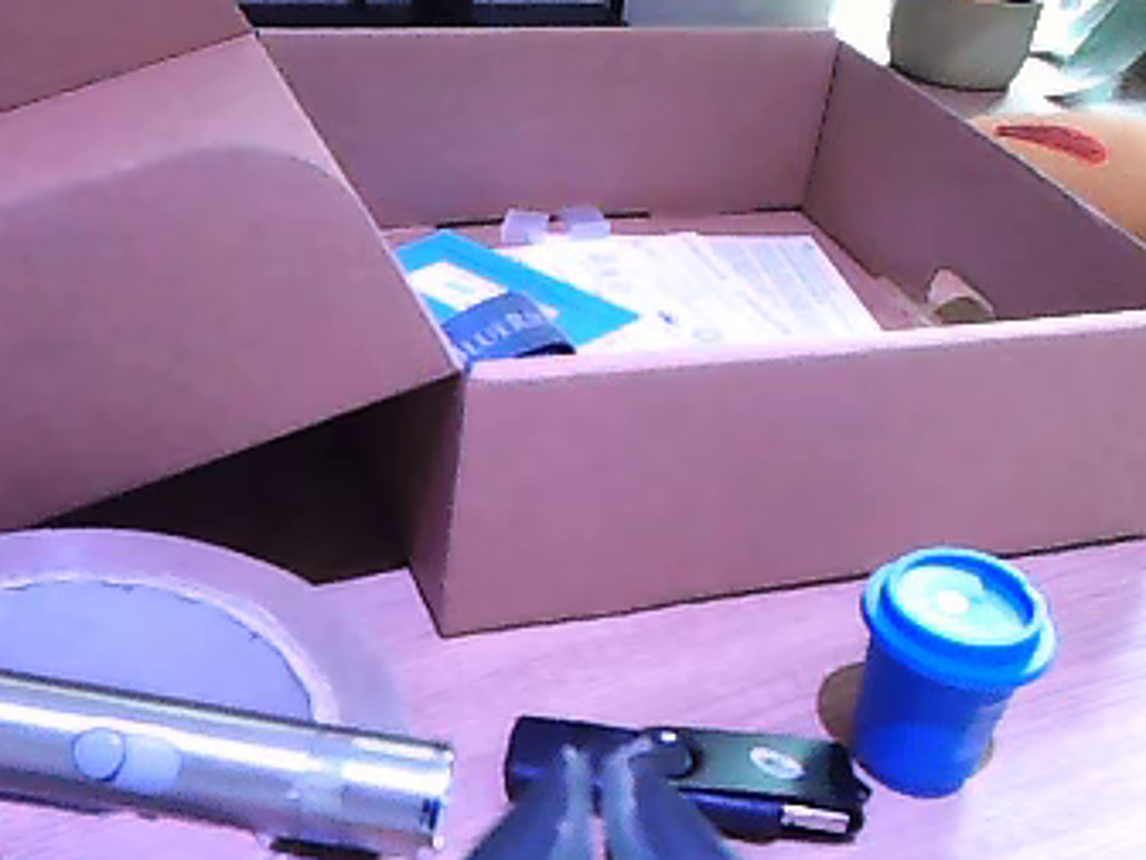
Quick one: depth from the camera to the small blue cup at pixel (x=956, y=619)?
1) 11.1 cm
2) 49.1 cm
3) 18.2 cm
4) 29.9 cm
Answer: 4
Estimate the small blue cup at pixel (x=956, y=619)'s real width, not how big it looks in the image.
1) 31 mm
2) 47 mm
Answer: 1
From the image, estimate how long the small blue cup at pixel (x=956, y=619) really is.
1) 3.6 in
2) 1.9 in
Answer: 2
